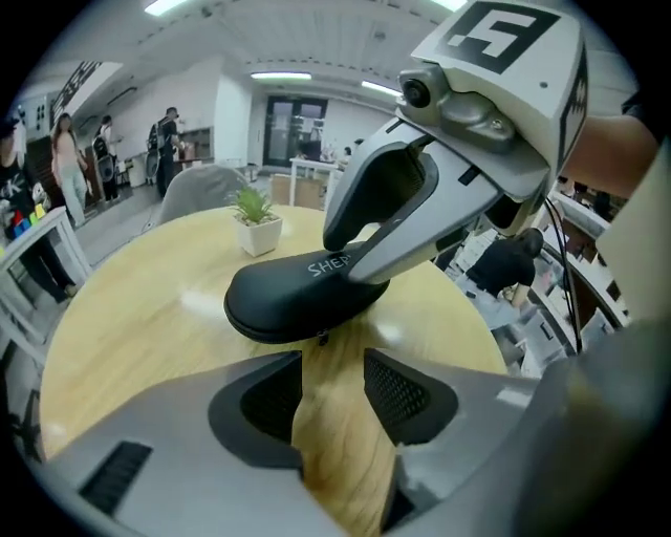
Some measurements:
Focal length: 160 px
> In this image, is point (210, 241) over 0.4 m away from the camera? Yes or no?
no
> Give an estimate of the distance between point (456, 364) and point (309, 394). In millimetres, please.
Estimated: 151 mm.
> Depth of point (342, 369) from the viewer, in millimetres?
Looks like 114 mm.
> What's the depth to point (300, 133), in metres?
3.702 m from the camera.
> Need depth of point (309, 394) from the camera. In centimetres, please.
Roughly 9.5 cm.
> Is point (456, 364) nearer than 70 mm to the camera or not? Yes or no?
no
